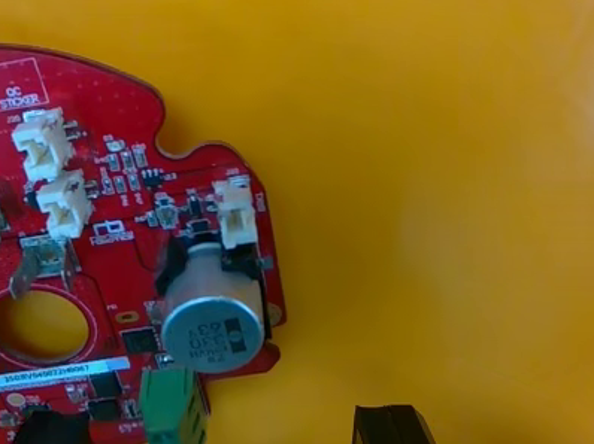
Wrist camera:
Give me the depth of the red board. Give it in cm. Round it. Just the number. 10
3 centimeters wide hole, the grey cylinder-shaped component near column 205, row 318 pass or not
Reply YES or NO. YES
